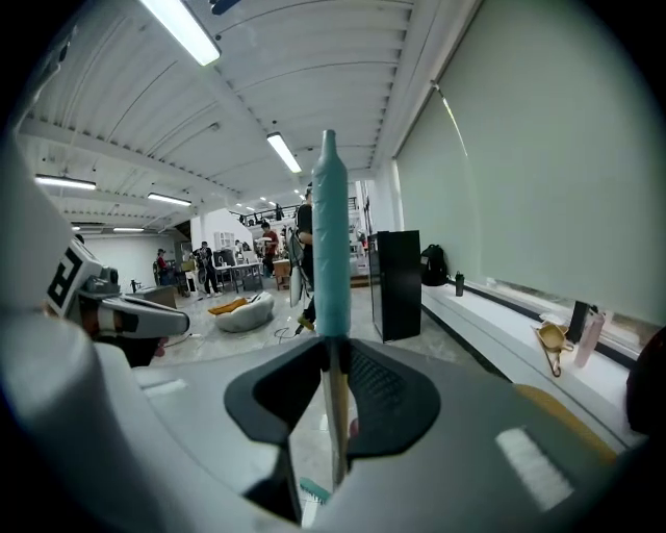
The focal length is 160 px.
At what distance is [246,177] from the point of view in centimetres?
320.4

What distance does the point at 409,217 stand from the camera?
8.135 ft

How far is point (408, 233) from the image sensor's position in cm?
128.3

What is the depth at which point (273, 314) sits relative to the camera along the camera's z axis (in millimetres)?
2399

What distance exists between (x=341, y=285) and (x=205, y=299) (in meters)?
5.158

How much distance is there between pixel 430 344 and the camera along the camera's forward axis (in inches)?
48.45

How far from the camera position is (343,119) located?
1.895 m

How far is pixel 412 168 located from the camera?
201.1cm

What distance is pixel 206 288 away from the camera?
3776 mm

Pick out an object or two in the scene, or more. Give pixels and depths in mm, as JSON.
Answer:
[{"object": "broom", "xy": [330, 240], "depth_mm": 91}]

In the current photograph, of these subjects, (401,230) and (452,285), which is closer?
(452,285)

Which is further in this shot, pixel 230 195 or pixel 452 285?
pixel 230 195

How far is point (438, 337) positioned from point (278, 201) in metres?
5.430

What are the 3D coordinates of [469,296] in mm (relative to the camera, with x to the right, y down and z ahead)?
(1266, 321, 1202)

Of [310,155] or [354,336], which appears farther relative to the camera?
[310,155]

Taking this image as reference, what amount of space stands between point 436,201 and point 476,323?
54.47 inches

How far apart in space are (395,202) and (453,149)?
5.406 ft

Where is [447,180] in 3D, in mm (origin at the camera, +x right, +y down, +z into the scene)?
(1158, -845, 1312)
